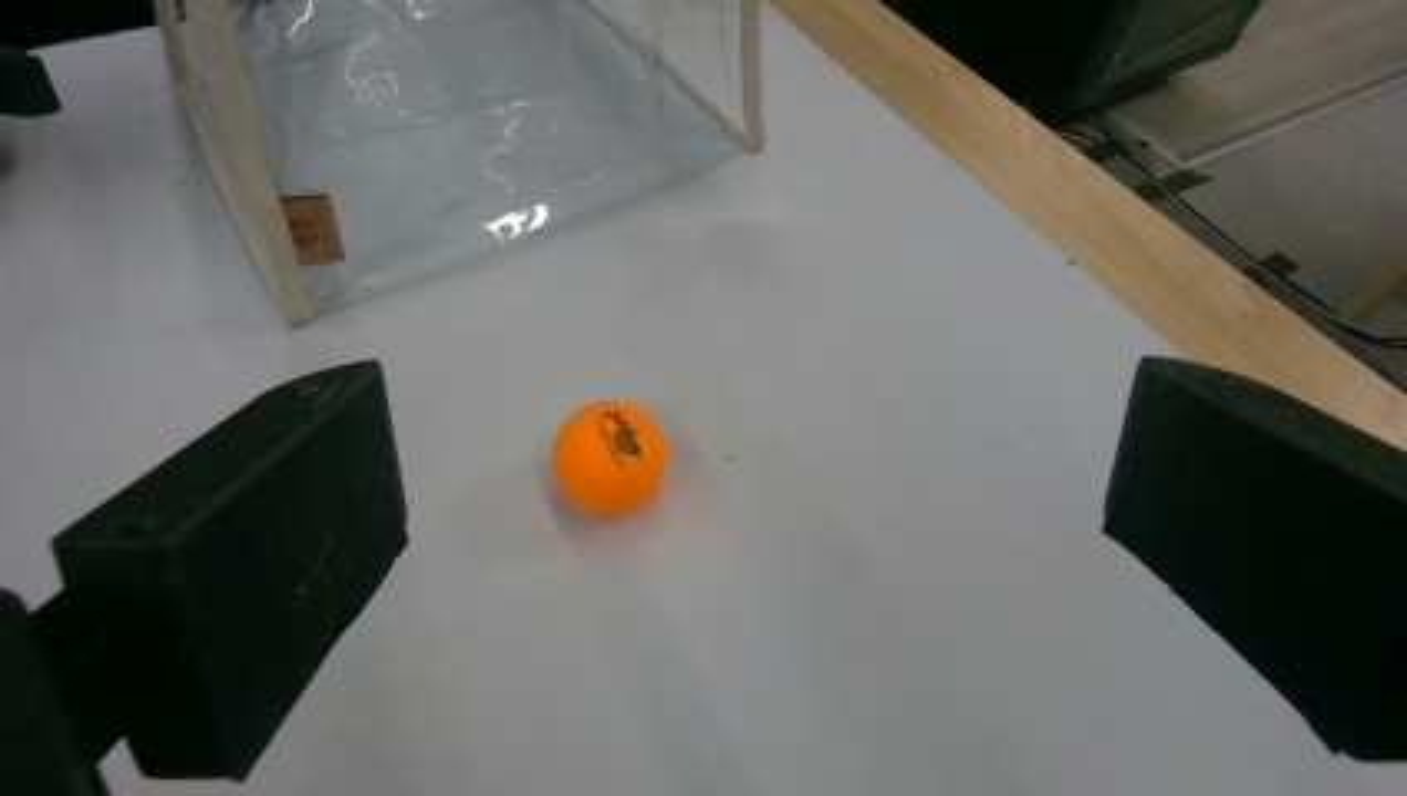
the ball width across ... 1.5in
